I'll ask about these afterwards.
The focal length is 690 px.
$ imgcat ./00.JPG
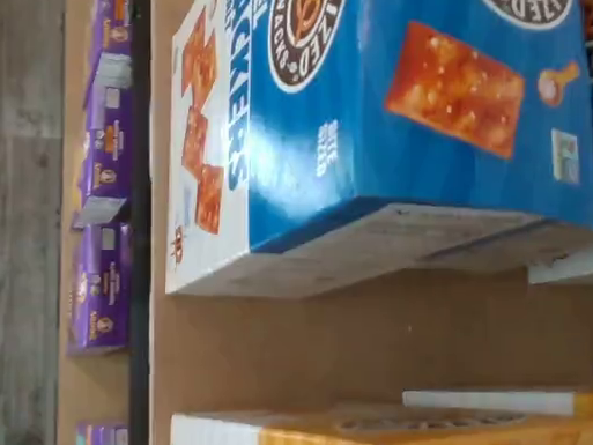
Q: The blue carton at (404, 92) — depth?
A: 16.5 cm.
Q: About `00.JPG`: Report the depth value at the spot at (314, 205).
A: 18.1 cm.
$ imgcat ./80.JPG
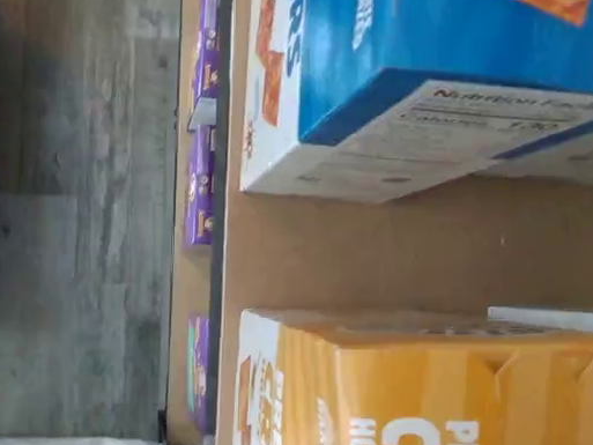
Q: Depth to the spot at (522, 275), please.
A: 37.0 cm.
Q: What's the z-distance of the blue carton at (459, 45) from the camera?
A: 13.4 cm.
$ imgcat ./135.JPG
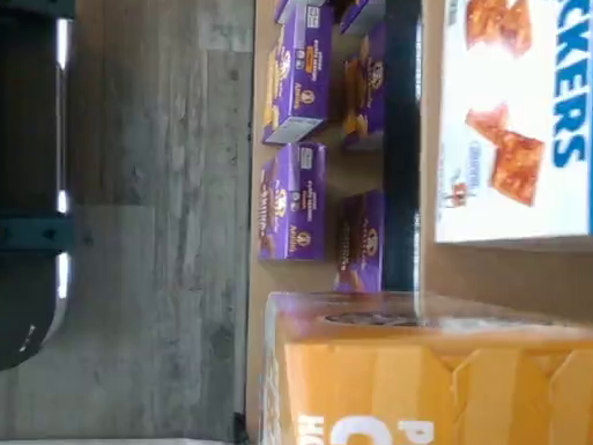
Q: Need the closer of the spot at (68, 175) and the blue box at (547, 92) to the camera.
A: The blue box at (547, 92).
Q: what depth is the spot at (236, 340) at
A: 107.3 cm.
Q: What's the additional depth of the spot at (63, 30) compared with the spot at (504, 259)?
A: 35.0 cm.
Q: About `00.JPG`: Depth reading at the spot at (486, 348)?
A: 41.6 cm.
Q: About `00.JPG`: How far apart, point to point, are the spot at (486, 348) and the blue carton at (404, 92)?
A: 28.7 cm.
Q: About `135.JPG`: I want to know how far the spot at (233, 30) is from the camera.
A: 110.0 cm.
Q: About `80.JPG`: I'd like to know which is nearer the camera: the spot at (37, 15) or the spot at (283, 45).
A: The spot at (283, 45).
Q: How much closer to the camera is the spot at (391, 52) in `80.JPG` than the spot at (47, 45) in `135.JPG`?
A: 58.5 cm.
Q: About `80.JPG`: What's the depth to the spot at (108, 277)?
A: 102.6 cm.
